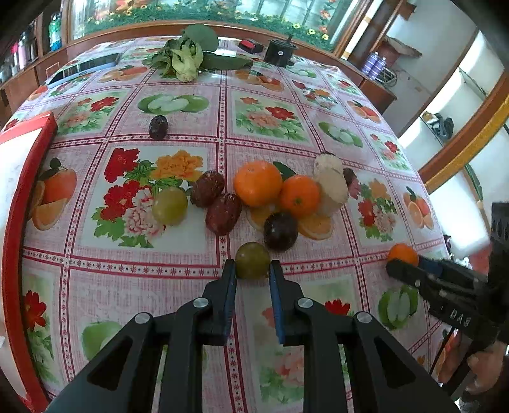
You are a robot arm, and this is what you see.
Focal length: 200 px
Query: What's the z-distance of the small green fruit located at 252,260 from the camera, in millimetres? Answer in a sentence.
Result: The estimated depth of the small green fruit located at 252,260 from the camera is 112 millimetres.
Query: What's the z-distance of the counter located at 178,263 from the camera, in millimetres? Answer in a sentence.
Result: The estimated depth of the counter located at 178,263 from the camera is 119 millimetres.
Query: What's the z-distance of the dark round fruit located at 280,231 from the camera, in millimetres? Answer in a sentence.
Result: The estimated depth of the dark round fruit located at 280,231 from the camera is 131 millimetres.
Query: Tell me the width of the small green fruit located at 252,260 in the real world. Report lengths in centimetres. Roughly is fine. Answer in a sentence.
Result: The small green fruit located at 252,260 is approximately 2 centimetres in width.
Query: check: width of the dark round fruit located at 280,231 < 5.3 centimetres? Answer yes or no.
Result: Yes.
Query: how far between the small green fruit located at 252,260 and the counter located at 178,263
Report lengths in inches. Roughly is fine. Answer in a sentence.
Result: As the crow flies, the small green fruit located at 252,260 to the counter located at 178,263 is 2 inches.
